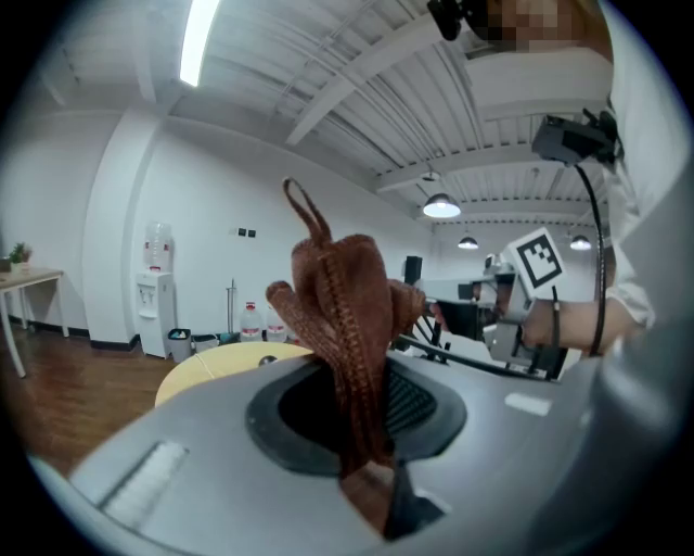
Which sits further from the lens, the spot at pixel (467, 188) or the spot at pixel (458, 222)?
That's the spot at pixel (458, 222).

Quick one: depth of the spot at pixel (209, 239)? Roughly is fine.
Roughly 1.4 meters from the viewpoint.

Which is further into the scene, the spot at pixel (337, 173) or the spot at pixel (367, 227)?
The spot at pixel (367, 227) is the farther one.

